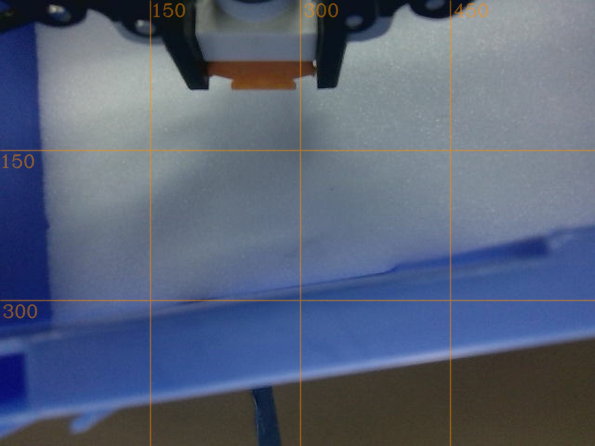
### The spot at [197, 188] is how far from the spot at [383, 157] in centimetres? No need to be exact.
About 9 cm.

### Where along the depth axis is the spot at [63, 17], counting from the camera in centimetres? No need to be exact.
Depth: 11 cm.

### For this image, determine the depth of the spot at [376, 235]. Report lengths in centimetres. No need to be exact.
It's 20 cm away.

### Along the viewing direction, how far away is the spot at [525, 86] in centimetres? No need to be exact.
Close to 21 cm.

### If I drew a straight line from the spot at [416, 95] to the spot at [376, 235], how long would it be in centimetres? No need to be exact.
7 cm or so.

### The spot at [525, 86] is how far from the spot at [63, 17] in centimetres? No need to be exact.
They're about 20 cm apart.

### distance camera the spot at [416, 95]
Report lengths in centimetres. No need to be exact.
That's 21 cm.

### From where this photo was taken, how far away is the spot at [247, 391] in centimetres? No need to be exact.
20 cm from the camera.

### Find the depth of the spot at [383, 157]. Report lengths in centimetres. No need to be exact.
Its depth is about 21 cm.

